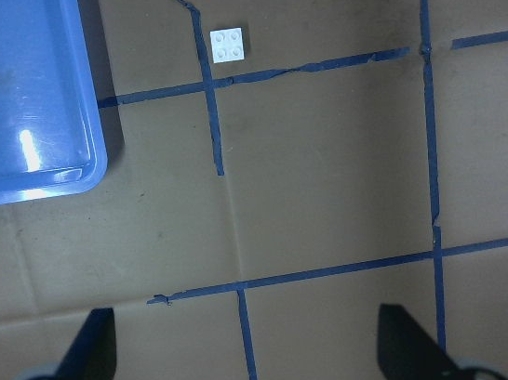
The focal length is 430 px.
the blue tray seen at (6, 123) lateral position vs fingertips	237 millimetres left.
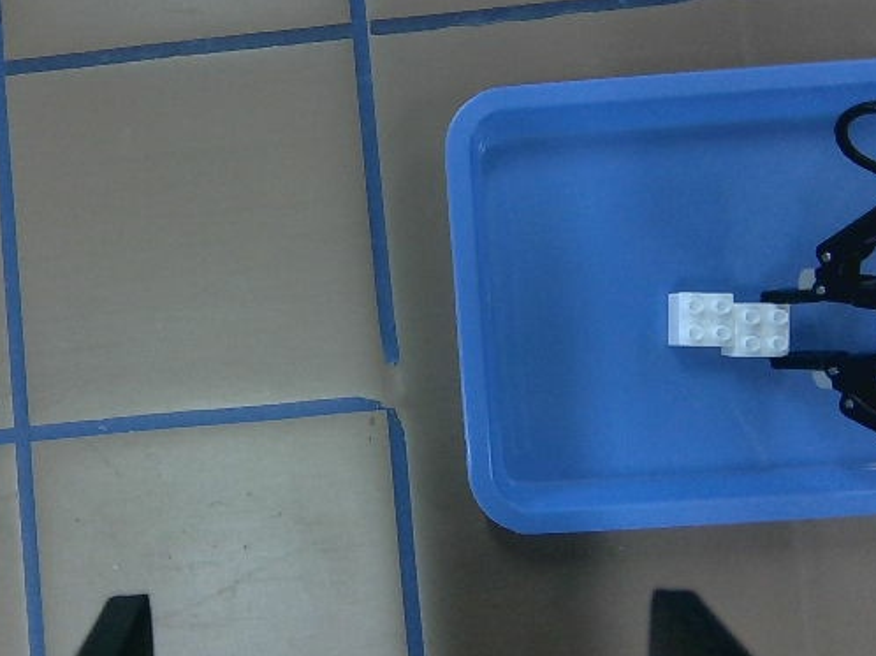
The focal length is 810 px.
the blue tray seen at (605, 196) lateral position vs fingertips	153 millimetres right.
